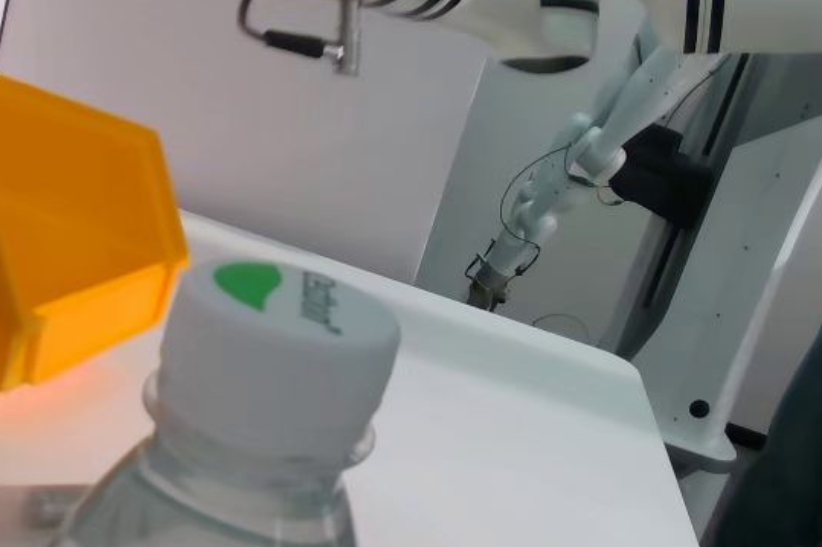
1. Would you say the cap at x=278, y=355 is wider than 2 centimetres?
yes
